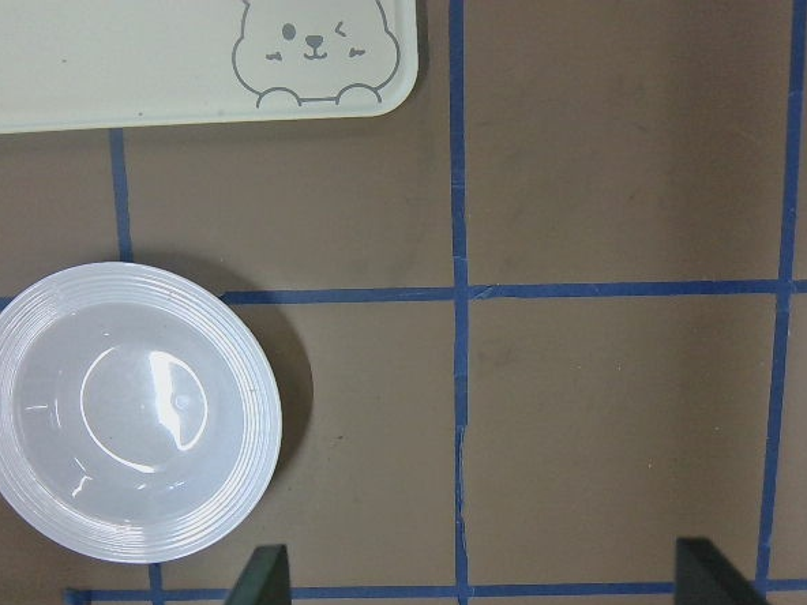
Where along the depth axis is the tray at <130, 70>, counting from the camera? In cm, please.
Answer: 44.5 cm
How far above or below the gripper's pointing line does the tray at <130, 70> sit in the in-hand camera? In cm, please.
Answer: up 20.6 cm
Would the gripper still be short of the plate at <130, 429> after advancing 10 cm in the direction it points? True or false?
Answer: true
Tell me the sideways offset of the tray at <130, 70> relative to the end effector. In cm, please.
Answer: left 22.4 cm
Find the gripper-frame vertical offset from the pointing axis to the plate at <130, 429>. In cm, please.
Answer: down 5.6 cm
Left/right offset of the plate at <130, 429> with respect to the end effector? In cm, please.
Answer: left 24.2 cm
